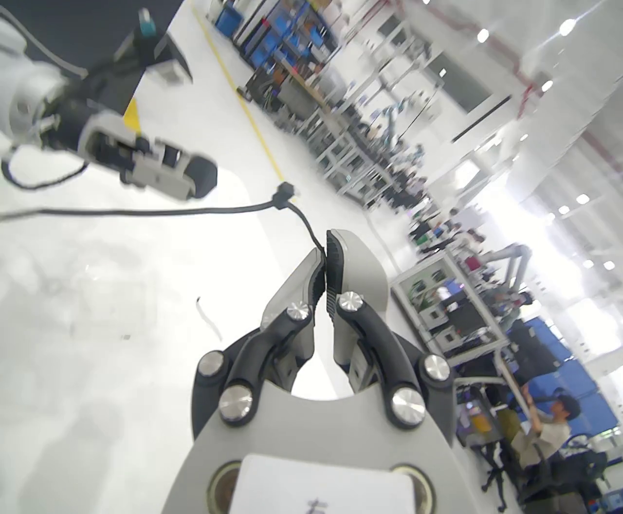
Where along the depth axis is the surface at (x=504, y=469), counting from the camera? about 2.18 metres
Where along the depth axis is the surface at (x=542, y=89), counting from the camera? about 4.05 metres
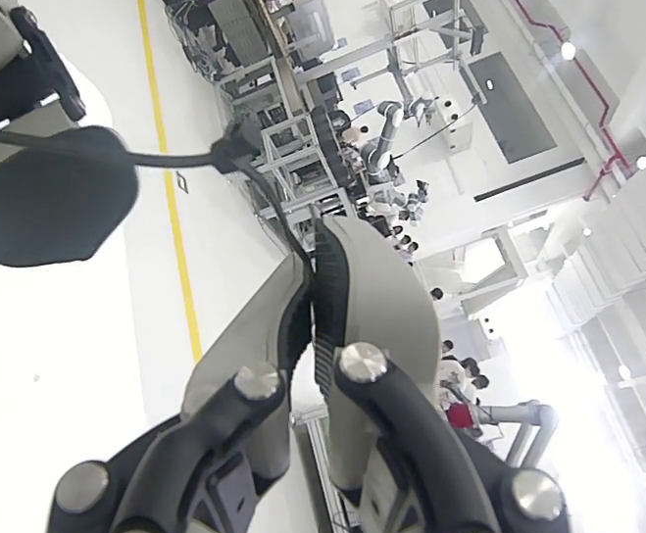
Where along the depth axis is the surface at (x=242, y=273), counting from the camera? about 3.46 metres
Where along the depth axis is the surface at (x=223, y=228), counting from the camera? about 3.36 metres
